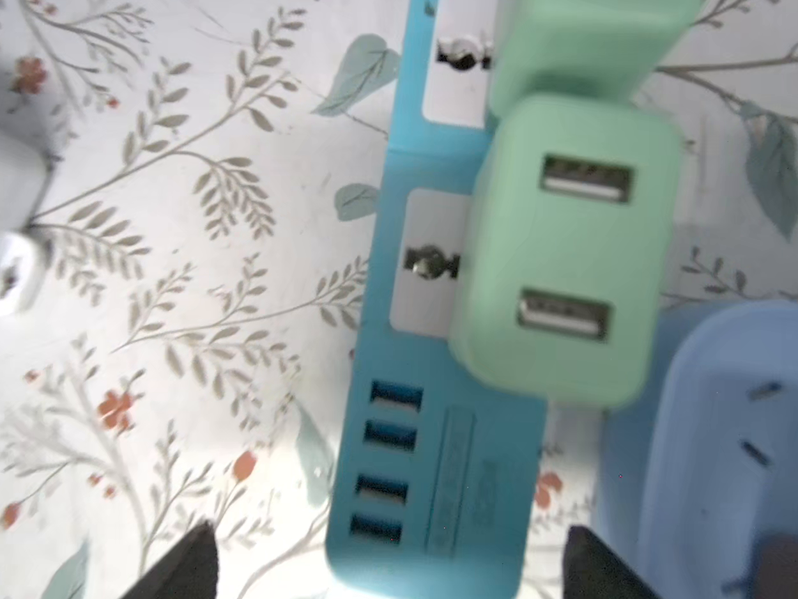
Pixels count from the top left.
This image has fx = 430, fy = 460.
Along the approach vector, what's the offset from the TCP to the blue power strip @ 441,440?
1.9 cm

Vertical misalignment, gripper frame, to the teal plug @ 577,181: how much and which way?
up: 7.4 cm

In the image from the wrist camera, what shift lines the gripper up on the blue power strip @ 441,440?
right: 1.4 cm, up: 1.2 cm

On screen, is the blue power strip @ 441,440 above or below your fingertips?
above

